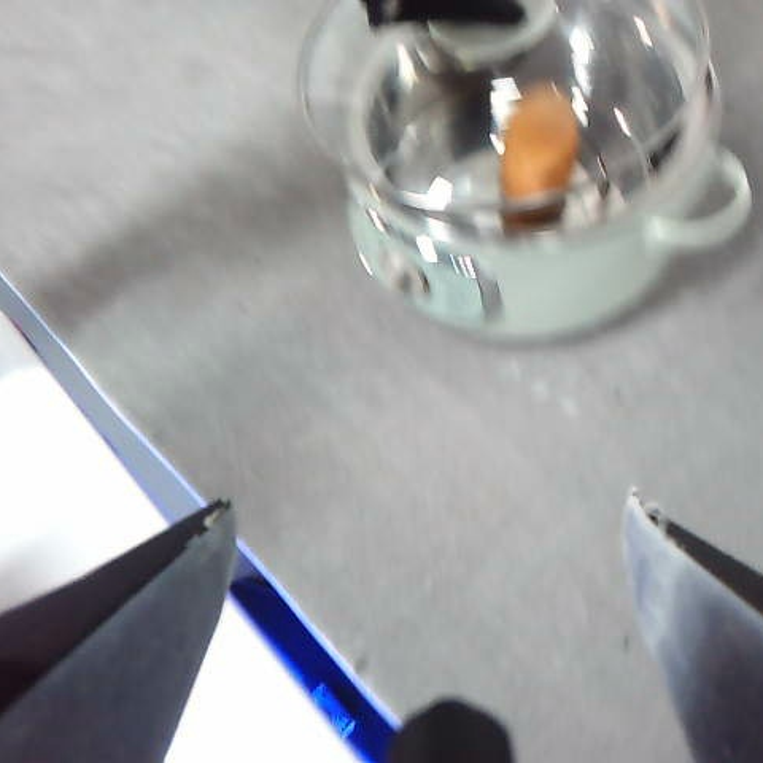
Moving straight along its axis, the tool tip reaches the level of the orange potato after 380 mm.
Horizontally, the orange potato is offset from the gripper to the right.
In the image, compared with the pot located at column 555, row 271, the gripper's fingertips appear lower.
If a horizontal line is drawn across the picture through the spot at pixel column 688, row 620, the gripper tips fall above it.
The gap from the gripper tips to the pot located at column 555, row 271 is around 314 mm.
